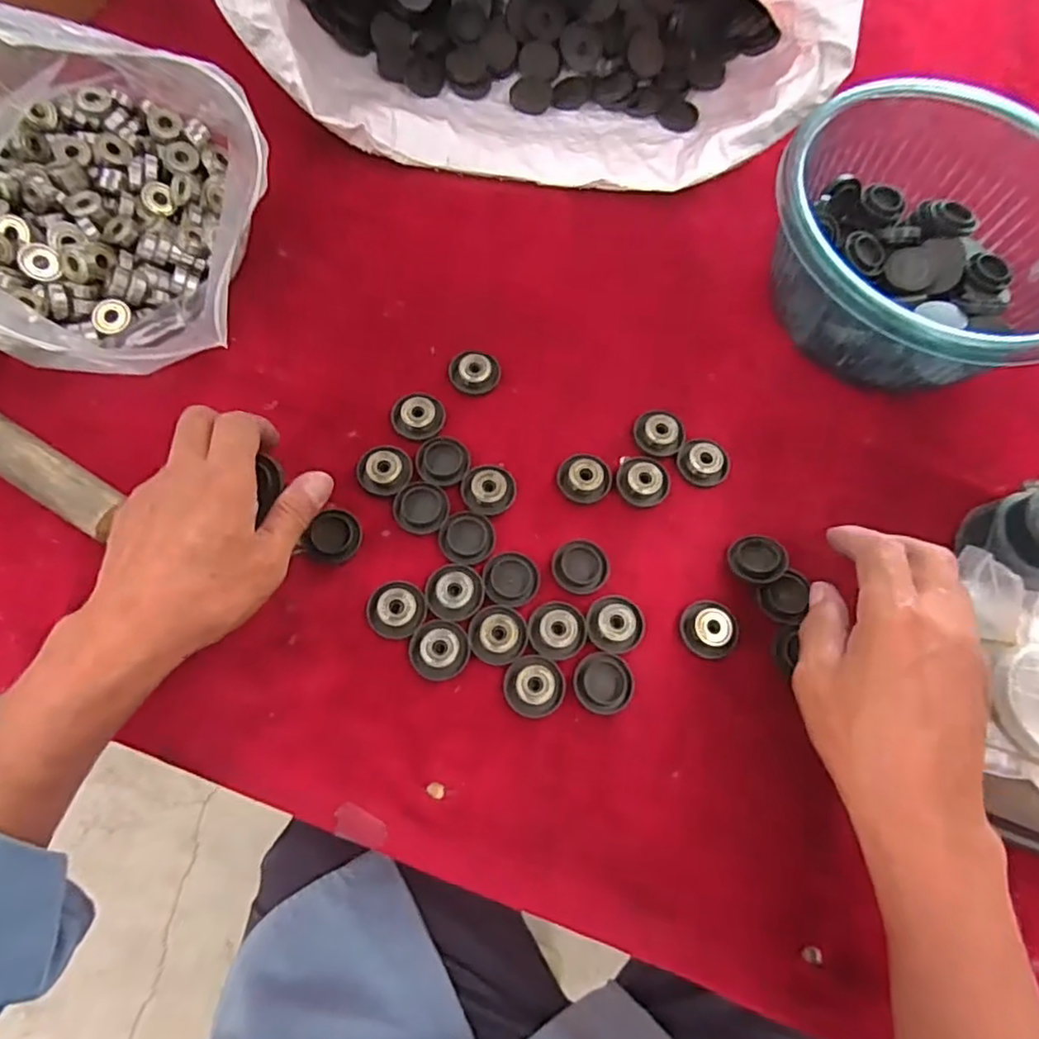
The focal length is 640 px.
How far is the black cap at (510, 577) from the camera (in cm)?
37.8
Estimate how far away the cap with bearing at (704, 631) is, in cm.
37.4
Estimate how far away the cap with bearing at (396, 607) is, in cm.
36.5
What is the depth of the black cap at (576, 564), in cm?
38.3
